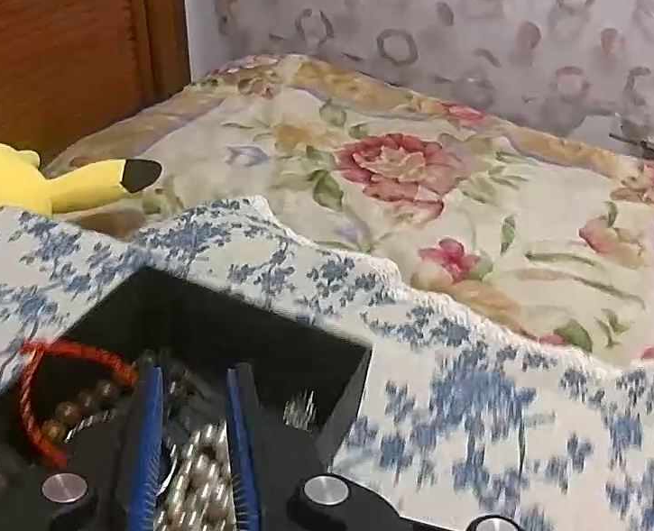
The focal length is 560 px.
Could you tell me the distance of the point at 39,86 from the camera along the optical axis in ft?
3.16

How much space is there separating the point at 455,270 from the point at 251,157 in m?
0.46

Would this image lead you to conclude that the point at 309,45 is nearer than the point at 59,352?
No

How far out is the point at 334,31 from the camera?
2007mm

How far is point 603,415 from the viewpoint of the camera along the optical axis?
0.29 meters

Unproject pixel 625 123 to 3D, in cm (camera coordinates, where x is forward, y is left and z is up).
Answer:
(178.1, -112.2, 48.8)

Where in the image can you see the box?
[342, 368]

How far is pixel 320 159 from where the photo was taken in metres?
1.09

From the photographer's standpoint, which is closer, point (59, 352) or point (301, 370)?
point (59, 352)

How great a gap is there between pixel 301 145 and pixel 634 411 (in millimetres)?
812

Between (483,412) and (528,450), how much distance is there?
3.3cm

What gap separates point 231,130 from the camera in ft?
3.65

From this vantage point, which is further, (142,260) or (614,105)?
(614,105)

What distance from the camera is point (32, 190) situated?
24.92 inches

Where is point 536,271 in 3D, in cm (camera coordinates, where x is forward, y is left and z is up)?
(85.3, -34.0, -1.2)

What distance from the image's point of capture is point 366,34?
1977 mm

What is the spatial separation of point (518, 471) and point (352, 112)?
111.6cm

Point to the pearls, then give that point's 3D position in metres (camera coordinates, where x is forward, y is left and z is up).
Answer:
(198, 494), at (0.216, 0.050, -0.097)

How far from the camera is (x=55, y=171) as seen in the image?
876 mm
